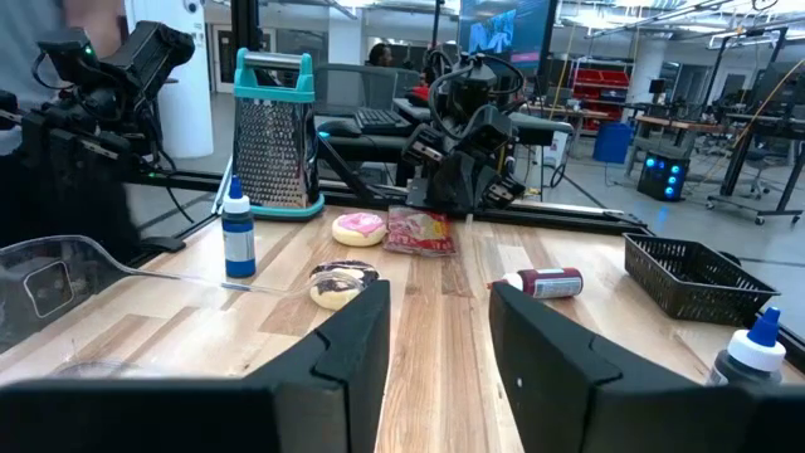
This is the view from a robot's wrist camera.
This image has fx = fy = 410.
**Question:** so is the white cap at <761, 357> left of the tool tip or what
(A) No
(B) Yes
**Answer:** (A) No

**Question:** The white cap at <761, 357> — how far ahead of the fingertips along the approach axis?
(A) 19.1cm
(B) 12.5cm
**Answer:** (B) 12.5cm

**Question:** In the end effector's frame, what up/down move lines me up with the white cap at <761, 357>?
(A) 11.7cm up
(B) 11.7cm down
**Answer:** (B) 11.7cm down

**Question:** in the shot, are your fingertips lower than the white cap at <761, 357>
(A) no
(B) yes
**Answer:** (A) no

